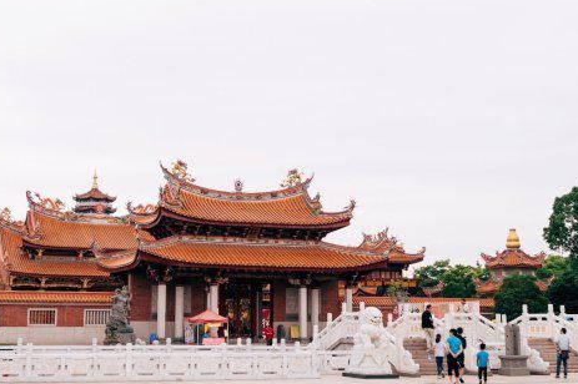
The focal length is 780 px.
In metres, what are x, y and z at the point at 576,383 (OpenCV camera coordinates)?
(7.80, 5.20, 21.55)

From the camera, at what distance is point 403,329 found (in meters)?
27.7

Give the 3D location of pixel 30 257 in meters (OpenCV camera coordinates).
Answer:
(-15.94, 4.05, 47.71)

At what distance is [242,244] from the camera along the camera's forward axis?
131 feet

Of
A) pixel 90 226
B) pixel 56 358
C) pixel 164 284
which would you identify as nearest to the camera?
pixel 56 358

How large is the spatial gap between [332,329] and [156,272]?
1020 cm

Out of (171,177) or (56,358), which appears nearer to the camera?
(56,358)

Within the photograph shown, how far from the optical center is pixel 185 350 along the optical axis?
23.7 meters

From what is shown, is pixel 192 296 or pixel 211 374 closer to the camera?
pixel 211 374

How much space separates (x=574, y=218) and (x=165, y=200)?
36.4 meters

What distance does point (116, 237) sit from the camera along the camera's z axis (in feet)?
169

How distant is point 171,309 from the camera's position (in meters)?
38.2

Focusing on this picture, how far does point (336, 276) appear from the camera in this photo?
40.3m

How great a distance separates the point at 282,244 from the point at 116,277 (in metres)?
8.99

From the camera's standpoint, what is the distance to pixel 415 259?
57.0m

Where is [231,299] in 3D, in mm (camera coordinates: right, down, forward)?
(-2925, 5489, 39679)

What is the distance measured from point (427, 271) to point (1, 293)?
48.5m

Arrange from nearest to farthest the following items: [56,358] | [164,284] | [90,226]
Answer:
[56,358]
[164,284]
[90,226]

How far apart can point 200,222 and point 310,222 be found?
602 cm

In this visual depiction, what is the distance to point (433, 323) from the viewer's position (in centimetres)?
2670

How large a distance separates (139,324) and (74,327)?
530cm

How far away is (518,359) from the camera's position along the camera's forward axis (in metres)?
24.6

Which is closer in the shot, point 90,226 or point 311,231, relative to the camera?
point 311,231
